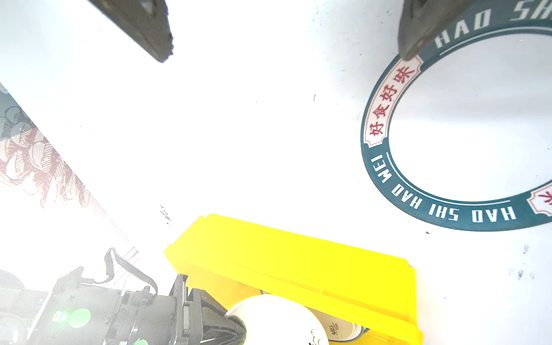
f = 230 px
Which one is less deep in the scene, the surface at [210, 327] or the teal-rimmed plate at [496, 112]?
teal-rimmed plate at [496, 112]
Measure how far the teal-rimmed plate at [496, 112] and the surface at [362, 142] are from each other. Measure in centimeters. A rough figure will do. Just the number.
10
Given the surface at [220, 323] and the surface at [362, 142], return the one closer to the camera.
surface at [362, 142]
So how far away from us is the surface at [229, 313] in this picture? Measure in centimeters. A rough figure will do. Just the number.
30
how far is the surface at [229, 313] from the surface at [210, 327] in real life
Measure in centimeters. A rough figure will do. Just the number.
4
